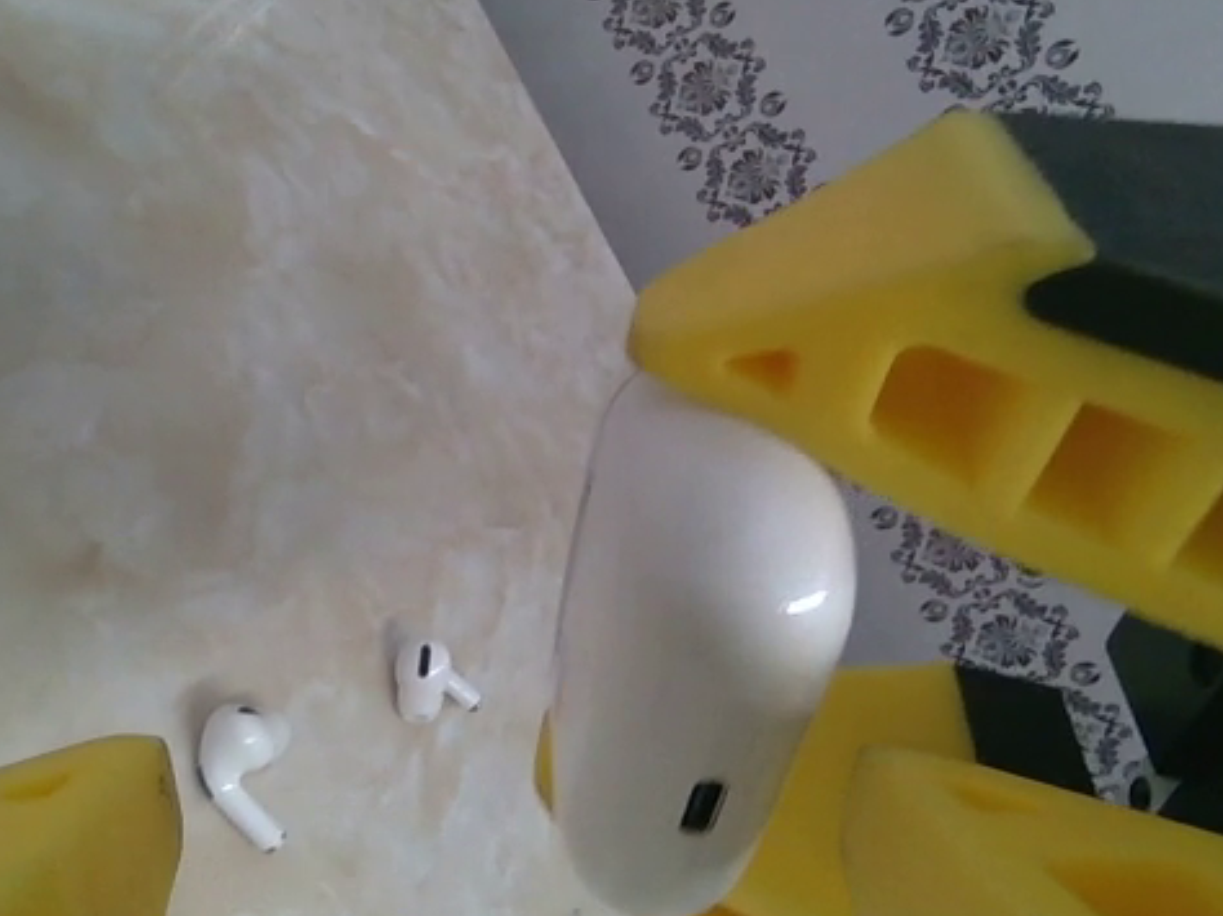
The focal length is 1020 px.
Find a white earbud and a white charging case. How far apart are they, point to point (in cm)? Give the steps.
White earbud: pixel (243, 736), depth ≈ 22.1 cm
White charging case: pixel (708, 594), depth ≈ 8.2 cm
Offset in the image plane ≈ 9.2 cm
Depth offset = 22.1 − 8.2 = 13.9 cm
Straight-line distance = √(offset in the image plane² + depth offset²) = √(9.2² + 13.9²) = 16.7 cm
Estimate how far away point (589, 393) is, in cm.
45.9
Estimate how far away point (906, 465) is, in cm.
8.3
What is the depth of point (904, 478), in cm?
8.3
